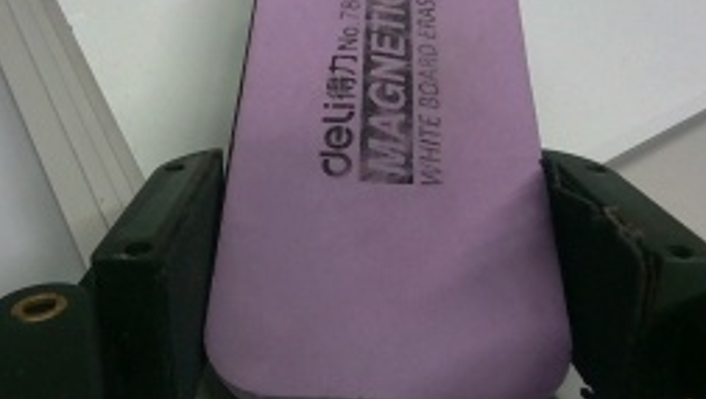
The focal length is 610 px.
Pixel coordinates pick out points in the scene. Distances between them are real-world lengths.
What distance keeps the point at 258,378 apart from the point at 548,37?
13.4 centimetres

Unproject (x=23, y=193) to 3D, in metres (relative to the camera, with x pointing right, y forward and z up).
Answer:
(-0.070, 0.125, 0.001)

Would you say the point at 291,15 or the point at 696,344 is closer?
the point at 696,344

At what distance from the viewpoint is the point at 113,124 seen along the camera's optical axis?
0.416 feet

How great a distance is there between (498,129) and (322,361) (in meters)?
0.04

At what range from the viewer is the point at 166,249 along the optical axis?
0.228ft

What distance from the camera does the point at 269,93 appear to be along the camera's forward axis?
0.316ft

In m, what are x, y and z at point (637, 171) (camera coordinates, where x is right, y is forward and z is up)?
(0.072, 0.158, 0.007)

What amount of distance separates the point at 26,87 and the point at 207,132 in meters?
0.04

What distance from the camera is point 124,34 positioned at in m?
0.14

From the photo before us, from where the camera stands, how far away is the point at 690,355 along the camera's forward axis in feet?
0.24

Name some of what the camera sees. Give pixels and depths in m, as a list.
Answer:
- eraser (386, 157): 0.091 m

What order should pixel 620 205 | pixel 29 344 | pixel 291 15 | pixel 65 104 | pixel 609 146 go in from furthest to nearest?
pixel 609 146 → pixel 65 104 → pixel 291 15 → pixel 620 205 → pixel 29 344

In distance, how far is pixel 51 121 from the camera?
0.12 metres

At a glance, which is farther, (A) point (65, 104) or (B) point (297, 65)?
(A) point (65, 104)

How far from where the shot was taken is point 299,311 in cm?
8.1

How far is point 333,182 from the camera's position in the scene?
0.09 meters
